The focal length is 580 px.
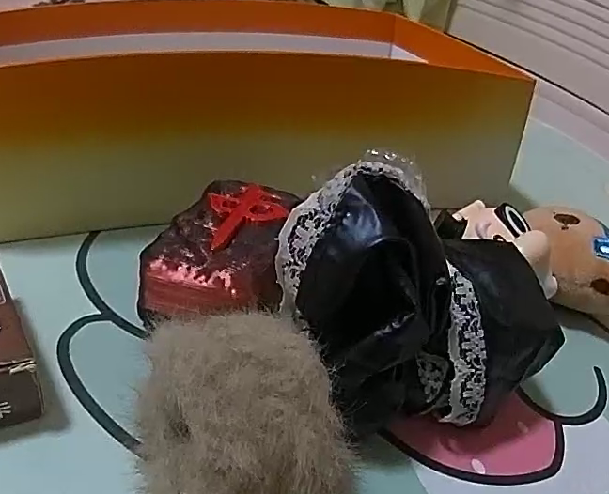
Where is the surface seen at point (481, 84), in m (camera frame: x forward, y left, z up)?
(0.226, -0.075, 0.068)

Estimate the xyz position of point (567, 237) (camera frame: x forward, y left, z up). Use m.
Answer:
(0.198, -0.097, 0.008)

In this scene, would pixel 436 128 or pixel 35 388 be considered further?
pixel 436 128

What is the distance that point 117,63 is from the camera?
16.5 centimetres

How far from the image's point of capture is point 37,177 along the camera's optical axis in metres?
0.175

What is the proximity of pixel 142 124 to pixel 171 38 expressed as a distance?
13.3 cm

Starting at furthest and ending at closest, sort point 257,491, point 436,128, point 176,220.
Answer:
point 436,128 > point 176,220 > point 257,491

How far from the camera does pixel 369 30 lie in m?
0.335

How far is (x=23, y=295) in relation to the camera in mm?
165

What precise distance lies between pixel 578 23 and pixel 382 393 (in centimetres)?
98.0

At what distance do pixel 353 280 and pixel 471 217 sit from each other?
95 millimetres

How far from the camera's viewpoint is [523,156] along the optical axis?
0.360m

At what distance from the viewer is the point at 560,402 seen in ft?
0.541

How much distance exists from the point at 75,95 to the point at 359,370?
11.7 centimetres

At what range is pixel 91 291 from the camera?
0.564 ft

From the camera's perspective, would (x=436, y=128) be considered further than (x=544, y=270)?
Yes

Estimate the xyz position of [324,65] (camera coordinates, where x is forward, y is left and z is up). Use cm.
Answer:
(19.7, -1.0, 6.4)

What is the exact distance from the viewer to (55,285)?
172 mm

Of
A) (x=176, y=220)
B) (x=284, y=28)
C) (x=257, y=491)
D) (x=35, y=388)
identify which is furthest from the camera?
(x=284, y=28)

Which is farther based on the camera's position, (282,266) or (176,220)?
(176,220)

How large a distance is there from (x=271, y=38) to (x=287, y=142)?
0.453 feet

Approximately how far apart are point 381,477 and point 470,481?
2.4 cm

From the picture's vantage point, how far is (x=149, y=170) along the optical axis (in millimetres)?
189
